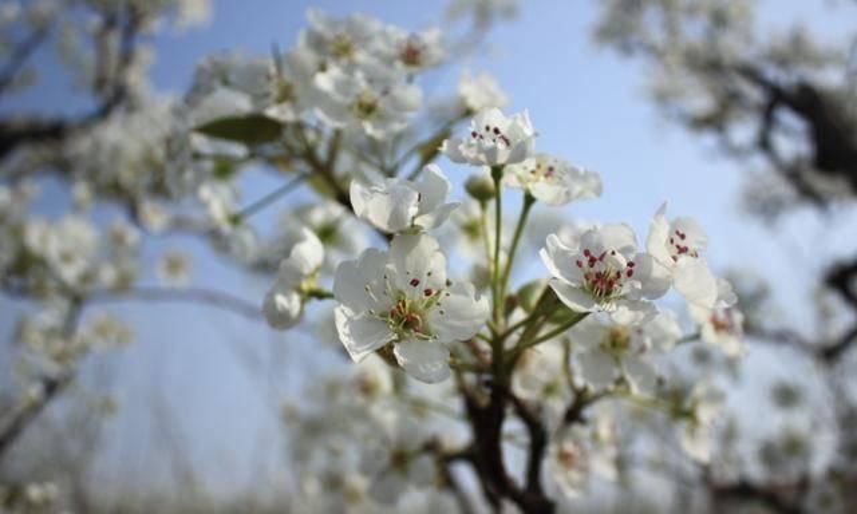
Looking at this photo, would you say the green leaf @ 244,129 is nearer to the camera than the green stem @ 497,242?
no
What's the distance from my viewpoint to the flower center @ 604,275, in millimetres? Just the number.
178
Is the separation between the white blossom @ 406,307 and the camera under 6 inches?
no
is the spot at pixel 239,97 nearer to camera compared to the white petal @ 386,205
no
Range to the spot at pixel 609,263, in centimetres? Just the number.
17.9
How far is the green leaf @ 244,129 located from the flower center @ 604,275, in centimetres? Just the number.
11.4
